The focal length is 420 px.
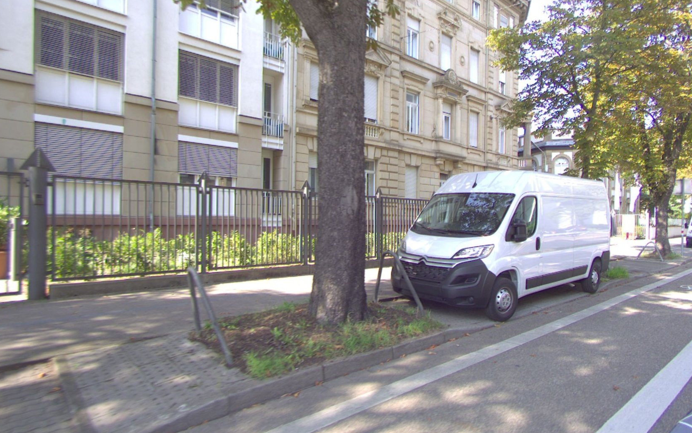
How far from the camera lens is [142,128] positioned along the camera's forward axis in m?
13.2

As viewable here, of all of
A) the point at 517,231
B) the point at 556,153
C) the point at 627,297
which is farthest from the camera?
the point at 556,153

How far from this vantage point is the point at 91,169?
1243cm

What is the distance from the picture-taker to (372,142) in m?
19.4

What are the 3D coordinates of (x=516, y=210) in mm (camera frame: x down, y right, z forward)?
(-93, 2804, 6742)

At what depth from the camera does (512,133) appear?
28444 mm

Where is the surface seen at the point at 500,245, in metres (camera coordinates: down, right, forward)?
(0.44, 2.42, 6.40)

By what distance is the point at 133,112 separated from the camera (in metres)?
13.1

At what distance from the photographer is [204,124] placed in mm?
14738

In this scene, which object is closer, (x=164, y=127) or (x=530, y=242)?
(x=530, y=242)

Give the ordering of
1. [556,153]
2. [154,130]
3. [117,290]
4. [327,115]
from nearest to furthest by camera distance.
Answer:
[327,115]
[117,290]
[154,130]
[556,153]

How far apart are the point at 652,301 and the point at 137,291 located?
9.60 m

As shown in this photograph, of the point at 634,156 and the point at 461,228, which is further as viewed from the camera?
the point at 634,156

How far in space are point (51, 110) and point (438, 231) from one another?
36.8 feet

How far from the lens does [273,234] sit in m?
10.00

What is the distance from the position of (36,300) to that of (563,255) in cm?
907

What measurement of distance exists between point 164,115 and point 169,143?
2.87ft

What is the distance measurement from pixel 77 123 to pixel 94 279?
19.9 feet

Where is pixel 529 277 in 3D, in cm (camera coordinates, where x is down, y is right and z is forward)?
(99, 311, 692)

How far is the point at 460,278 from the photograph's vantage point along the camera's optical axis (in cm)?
630

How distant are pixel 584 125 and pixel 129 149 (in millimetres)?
13340

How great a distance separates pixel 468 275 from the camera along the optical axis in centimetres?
621

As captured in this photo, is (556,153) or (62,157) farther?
(556,153)
